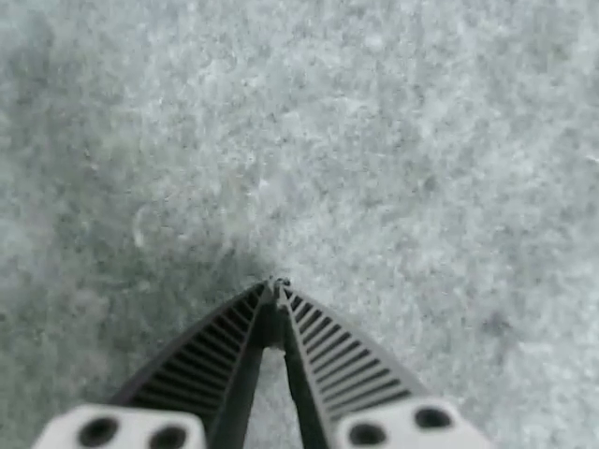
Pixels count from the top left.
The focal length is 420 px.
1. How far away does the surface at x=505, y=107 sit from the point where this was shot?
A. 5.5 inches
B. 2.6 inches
A
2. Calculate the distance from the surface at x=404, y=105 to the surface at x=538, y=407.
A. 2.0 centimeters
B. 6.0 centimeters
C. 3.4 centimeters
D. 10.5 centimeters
D
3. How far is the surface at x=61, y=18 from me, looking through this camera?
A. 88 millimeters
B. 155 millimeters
B
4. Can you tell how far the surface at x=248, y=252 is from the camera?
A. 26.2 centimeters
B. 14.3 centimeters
B
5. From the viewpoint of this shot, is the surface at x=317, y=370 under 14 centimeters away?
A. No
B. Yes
B
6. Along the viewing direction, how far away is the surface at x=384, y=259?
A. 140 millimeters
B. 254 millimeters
A
